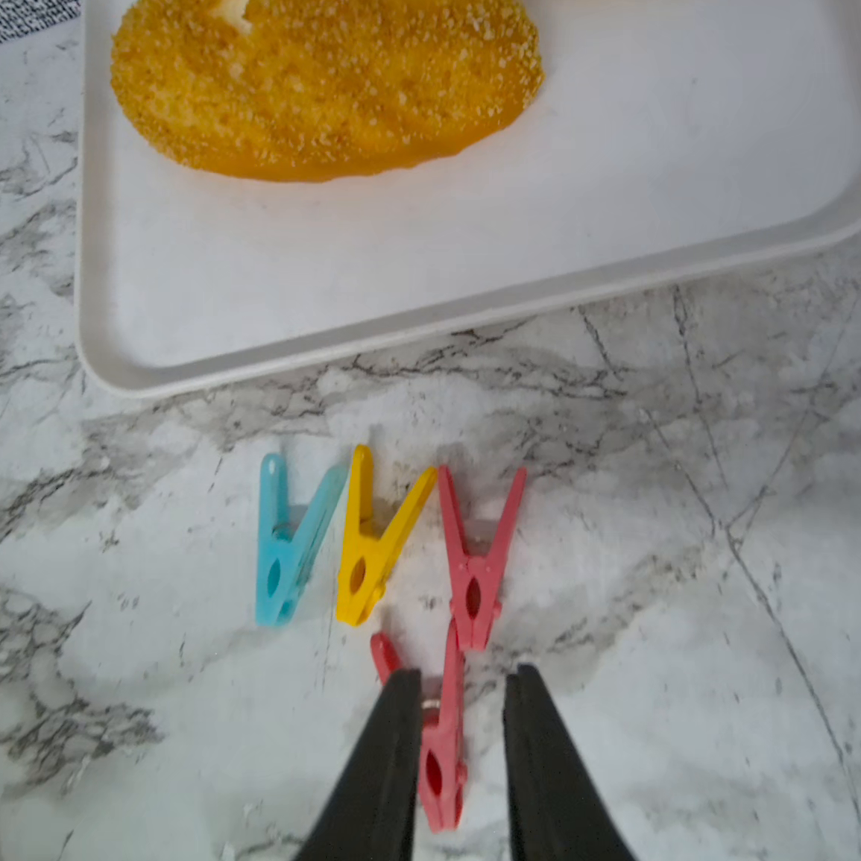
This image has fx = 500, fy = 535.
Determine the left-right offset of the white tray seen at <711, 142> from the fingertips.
right 0.087 meters
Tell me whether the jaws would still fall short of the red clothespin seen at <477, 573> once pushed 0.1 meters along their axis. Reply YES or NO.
NO
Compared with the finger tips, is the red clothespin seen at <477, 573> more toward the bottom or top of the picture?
top
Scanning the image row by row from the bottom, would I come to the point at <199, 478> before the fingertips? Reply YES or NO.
NO
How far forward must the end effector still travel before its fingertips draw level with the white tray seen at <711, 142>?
0.137 meters
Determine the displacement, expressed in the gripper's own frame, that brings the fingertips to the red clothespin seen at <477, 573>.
right 0.004 meters, down 0.025 meters and forward 0.059 meters
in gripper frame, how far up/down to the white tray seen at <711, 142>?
up 0.090 meters
